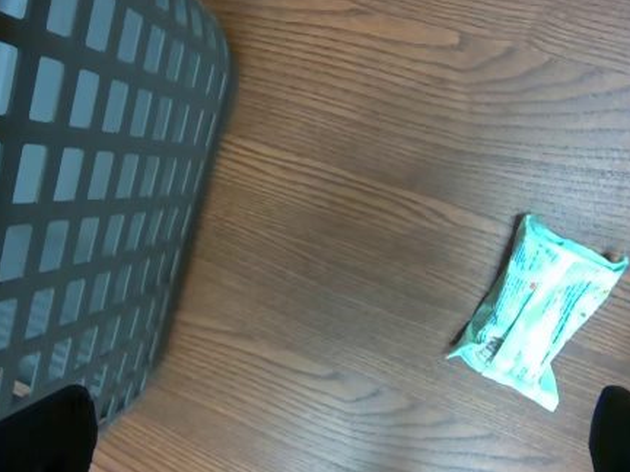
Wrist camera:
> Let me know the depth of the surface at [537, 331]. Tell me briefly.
337 mm from the camera.
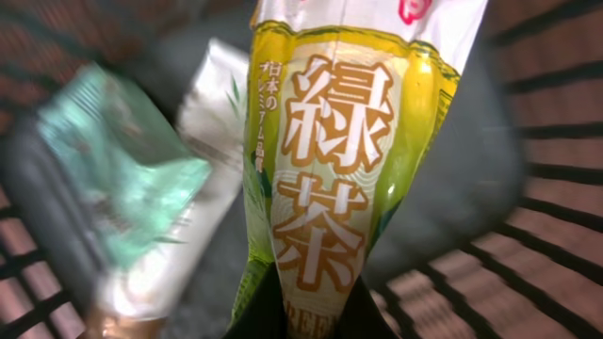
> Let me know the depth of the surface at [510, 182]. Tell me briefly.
235 mm from the camera.
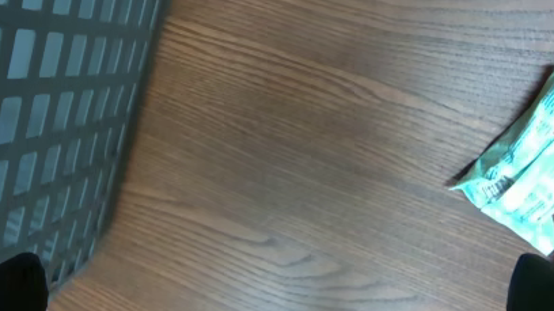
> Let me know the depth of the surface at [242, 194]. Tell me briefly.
406 mm from the camera.
